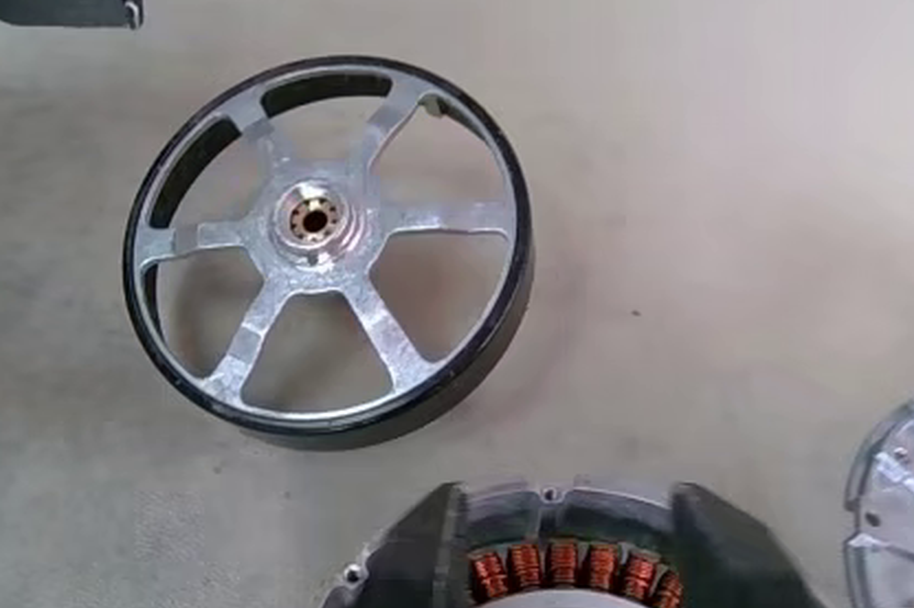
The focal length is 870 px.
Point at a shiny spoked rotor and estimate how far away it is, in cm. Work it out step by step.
Pixel: (317, 222)
Endpoints: (126, 252), (530, 252)
Apparent size = 530 - 126 = 404 px
True size ≈ 8.0 cm
Depth = focal length * true size / apparent size = 870 * 8.0 / 404 = 17.2 cm
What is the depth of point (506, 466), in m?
0.170
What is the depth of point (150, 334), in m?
0.165
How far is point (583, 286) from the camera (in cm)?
19.5
